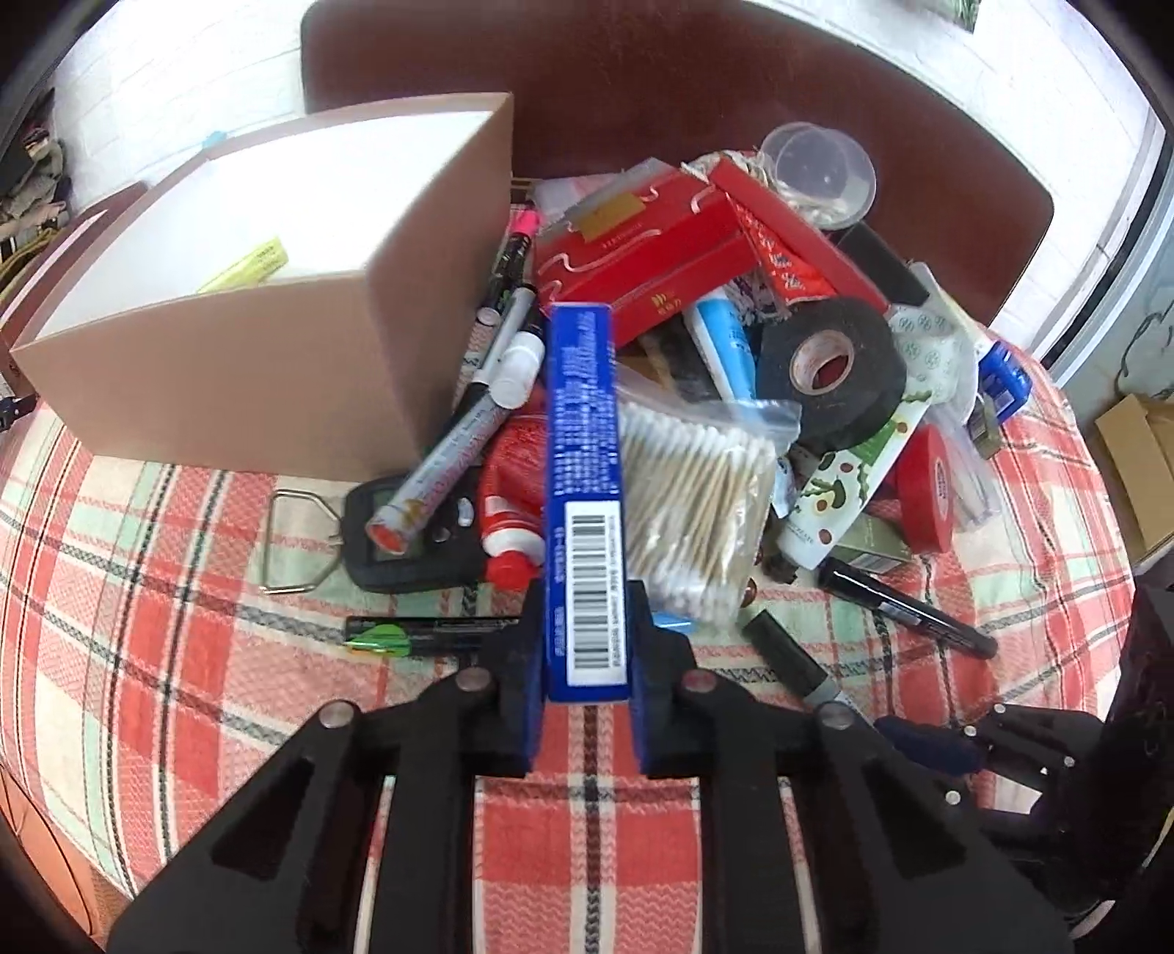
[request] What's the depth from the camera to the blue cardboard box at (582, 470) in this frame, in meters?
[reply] 0.111 m
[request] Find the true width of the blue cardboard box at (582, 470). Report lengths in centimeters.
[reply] 1.9 cm
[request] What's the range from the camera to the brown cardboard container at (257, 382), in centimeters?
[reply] 13.0 cm
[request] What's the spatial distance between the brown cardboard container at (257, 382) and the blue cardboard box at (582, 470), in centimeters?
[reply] 12.7 cm
